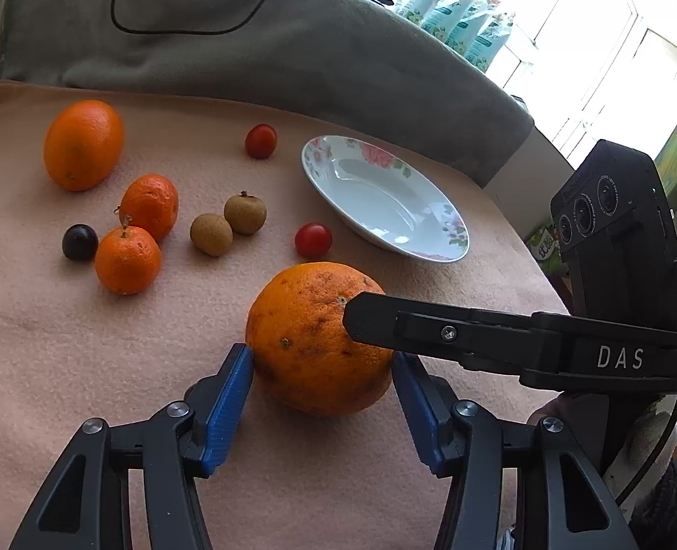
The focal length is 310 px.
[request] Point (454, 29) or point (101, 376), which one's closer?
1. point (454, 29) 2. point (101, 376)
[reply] 2
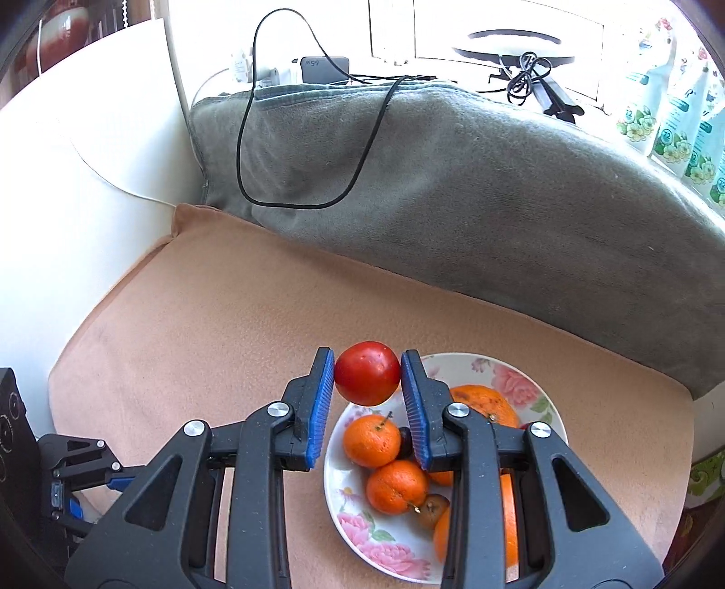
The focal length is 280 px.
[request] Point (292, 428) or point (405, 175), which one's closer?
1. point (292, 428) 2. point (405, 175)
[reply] 1
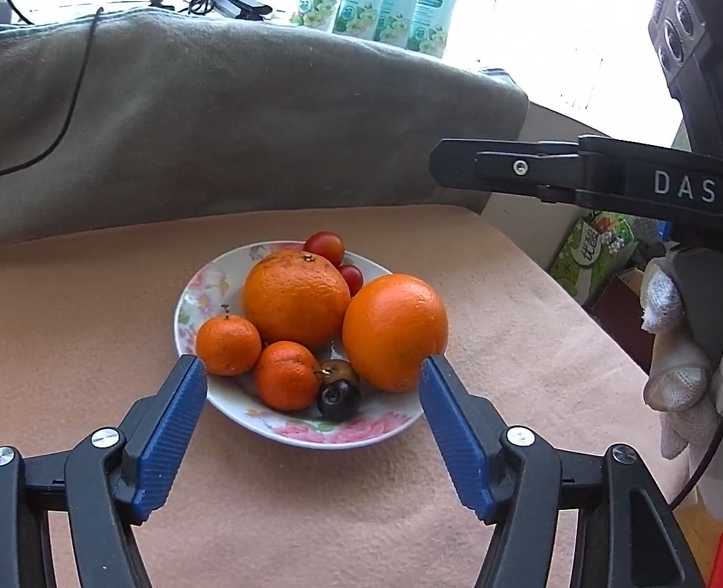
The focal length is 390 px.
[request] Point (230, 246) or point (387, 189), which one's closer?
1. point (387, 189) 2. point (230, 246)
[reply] 2
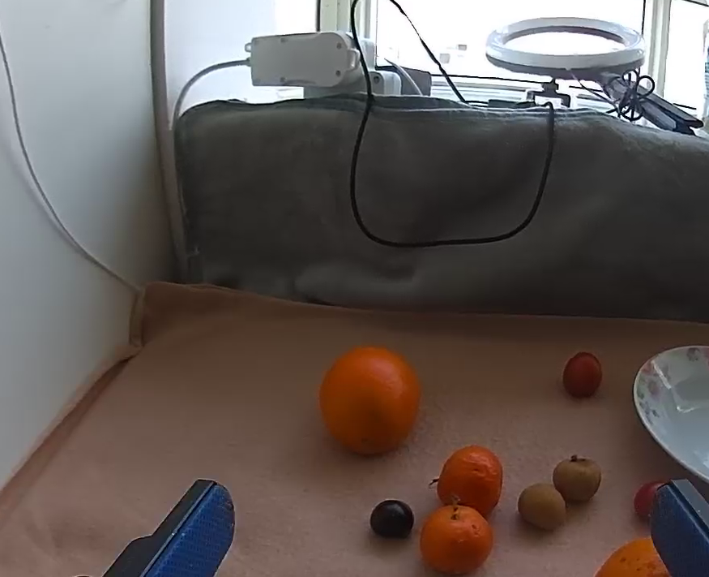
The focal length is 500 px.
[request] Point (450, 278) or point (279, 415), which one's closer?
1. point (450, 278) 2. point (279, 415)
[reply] 2
